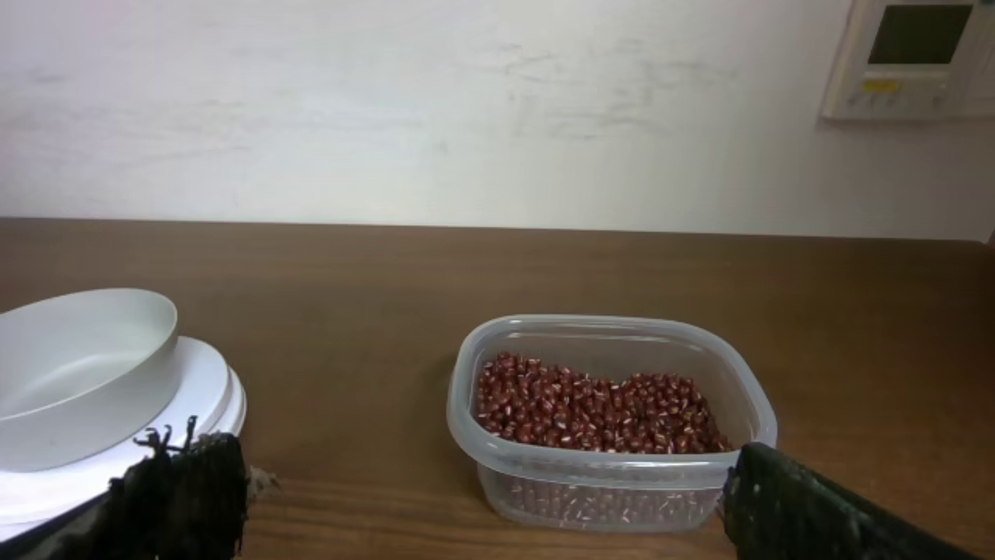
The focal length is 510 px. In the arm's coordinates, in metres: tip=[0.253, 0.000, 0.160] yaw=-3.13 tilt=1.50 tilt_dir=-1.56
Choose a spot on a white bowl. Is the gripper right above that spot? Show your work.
White bowl: at (87, 341)
Where the gripper would land: below the picture
Gap right in the picture ≈ -0.264 m
Gap up in the picture ≈ 0.198 m
Picture right, in the arm's axes = (cos(yaw), sin(yaw)) = (cos(-3.13), sin(-3.13)) = (-1.000, -0.012)
Picture up, in the arm's axes = (-sin(yaw), cos(yaw)) = (0.012, -1.000)
Move = gap right × picture right + gap up × picture up = -0.264 × (-1.000, -0.012) + 0.198 × (0.012, -1.000) = (0.266, -0.195) m
Goal = tip + move = (0.253, 0.000) + (0.266, -0.195) = (0.519, -0.195) m
Distance to move = √(0.266² + (-0.195)²) = 0.330 m
Lined up (within 0.02 m)? 0.330 ≥ 0.02, so no
